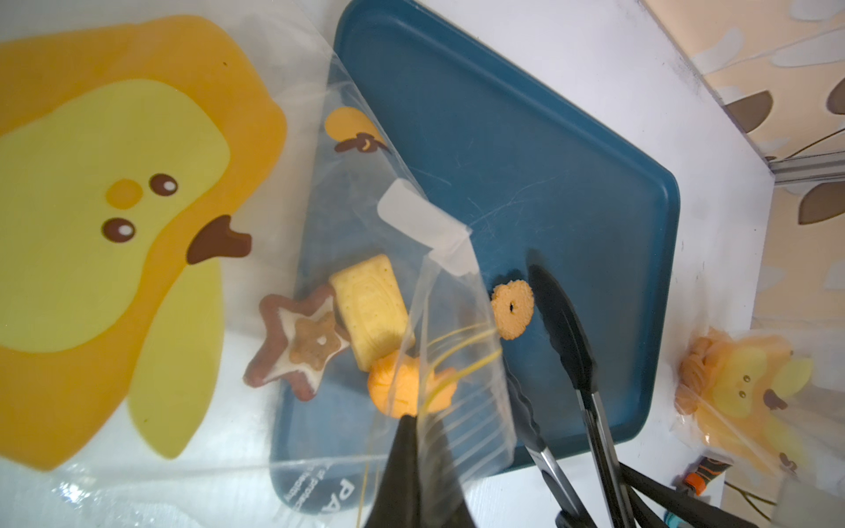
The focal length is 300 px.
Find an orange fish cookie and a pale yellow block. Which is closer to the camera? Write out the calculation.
Orange fish cookie: at (512, 301), depth ≈ 21.9 cm
Pale yellow block: at (371, 305), depth ≈ 16.3 cm
Comparison: 16.3 < 21.9
Closer: pale yellow block
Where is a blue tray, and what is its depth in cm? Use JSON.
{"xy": [520, 166], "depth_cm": 21.8}
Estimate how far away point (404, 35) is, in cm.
17.1
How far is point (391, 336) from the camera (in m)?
0.166
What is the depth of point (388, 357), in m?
0.164
